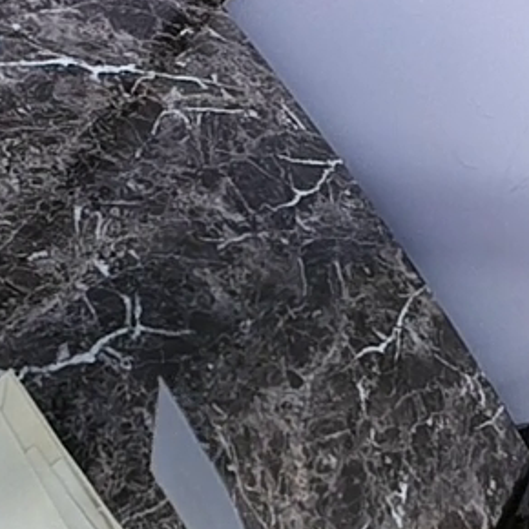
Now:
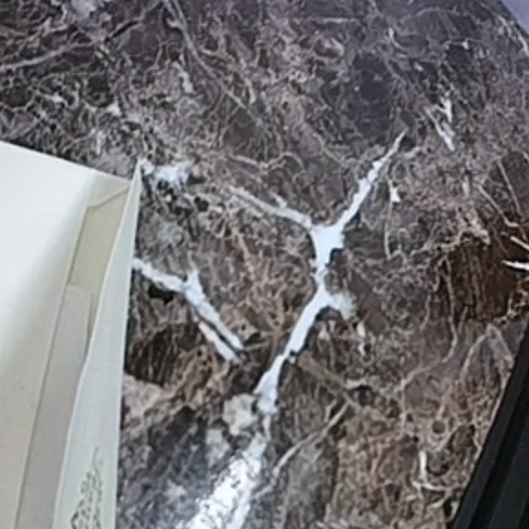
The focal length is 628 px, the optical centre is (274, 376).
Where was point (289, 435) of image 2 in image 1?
out of view
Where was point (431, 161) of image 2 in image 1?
out of view
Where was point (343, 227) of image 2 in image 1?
out of view
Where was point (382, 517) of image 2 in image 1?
out of view
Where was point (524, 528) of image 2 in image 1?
out of view
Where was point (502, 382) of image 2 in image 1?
out of view
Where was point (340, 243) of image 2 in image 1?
out of view
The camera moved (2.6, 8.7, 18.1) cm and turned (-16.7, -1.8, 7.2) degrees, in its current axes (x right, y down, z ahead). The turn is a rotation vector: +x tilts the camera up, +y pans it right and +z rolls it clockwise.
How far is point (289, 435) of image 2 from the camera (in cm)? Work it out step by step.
Same point in image 1: out of view, so can't triangulate
Depth ≈ 20.3 cm
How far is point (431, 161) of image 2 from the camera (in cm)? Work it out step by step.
Same point in image 1: out of view, so can't triangulate
Depth ≈ 30.2 cm
